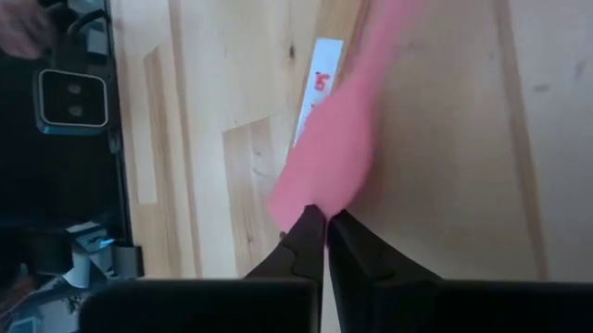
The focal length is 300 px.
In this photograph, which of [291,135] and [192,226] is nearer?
[291,135]

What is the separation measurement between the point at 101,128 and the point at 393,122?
0.796ft

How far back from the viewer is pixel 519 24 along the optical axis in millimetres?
80

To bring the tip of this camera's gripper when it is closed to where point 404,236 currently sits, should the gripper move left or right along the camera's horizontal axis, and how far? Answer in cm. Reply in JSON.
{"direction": "right", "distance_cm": 2.6}

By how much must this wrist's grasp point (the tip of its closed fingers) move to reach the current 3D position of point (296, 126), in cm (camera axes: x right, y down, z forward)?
(-1.1, -3.7, 2.2)

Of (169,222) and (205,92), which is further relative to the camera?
(169,222)

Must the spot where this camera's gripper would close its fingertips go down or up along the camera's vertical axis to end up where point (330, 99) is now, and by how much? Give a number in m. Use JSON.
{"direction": "up", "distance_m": 0.045}

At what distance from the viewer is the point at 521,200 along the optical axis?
3.22 inches

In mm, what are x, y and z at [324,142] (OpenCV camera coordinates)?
(11, -10, 117)

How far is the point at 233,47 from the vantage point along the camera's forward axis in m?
0.158

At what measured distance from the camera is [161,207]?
217 millimetres

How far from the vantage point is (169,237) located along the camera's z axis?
213mm

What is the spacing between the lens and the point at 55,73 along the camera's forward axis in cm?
23.0

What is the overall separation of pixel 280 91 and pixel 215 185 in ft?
0.229

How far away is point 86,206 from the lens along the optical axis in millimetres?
255

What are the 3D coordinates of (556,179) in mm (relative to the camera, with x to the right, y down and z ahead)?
(67, 3, 77)

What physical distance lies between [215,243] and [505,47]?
0.527 feet

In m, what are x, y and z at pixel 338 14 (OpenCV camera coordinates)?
(0.016, -0.059, 0.116)

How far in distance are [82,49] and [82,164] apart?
9.7 cm

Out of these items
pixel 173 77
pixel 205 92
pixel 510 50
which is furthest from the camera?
pixel 173 77

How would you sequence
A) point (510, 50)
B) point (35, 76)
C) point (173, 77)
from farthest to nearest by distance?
point (35, 76) → point (173, 77) → point (510, 50)

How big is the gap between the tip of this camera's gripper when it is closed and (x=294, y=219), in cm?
2.1

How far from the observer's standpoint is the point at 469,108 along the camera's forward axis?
8.9cm

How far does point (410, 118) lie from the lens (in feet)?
0.329

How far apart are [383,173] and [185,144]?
0.439 ft

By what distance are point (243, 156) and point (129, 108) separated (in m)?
0.149
